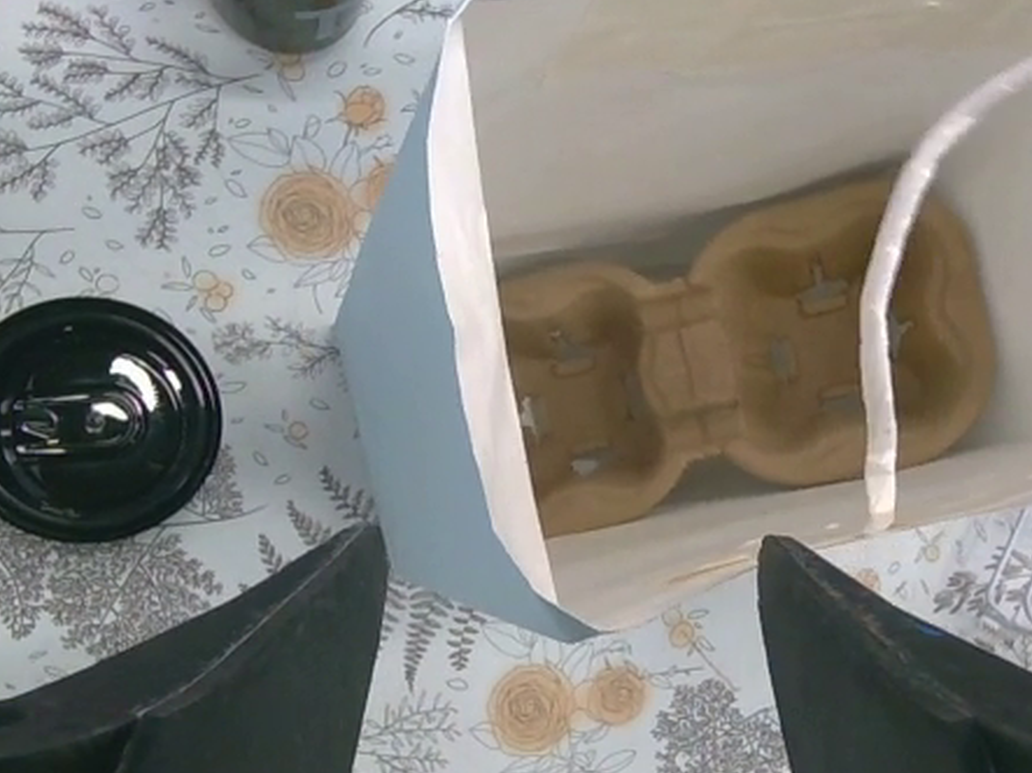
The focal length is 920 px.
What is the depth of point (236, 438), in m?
0.378
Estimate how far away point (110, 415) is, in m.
0.341
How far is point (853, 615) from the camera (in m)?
0.105
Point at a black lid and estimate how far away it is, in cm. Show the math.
Position in the image: (85, 403)
Edge pixels: (83, 299), (83, 541)
Span in the image = 541 - 299 = 242 px
Actual span ≈ 8.8 cm
Depth = focal length * actual span / span in the image = 920 * 8.8 / 242 = 33.5 cm
